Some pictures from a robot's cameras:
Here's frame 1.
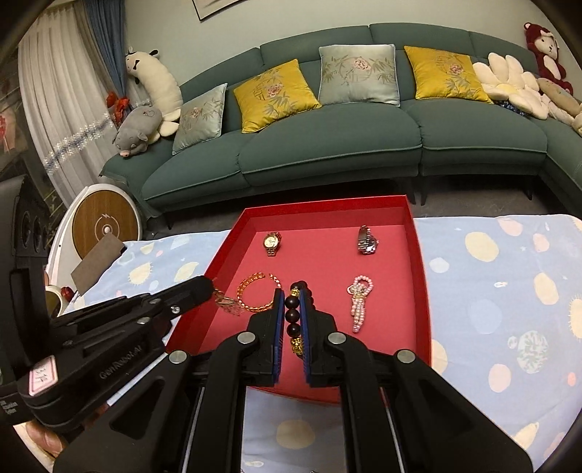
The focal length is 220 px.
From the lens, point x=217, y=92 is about 1118mm away.
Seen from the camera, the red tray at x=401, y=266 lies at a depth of 237mm.
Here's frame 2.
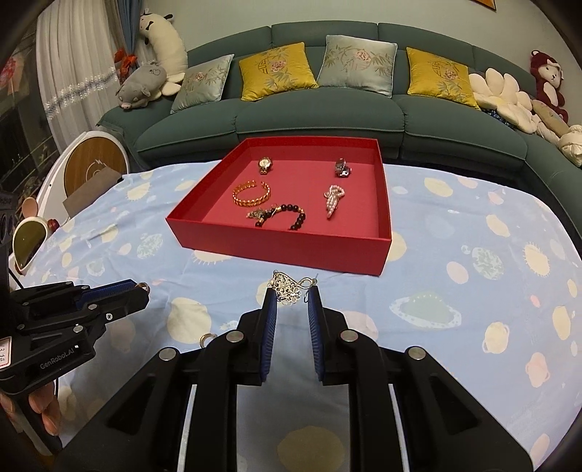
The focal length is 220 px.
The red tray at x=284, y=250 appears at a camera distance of 212mm.
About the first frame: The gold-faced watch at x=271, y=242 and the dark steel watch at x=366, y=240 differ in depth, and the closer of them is the dark steel watch.
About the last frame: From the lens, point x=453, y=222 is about 240mm away.
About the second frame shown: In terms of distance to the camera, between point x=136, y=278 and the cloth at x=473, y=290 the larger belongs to point x=136, y=278.
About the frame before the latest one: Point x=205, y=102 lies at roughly 1122mm from the camera.
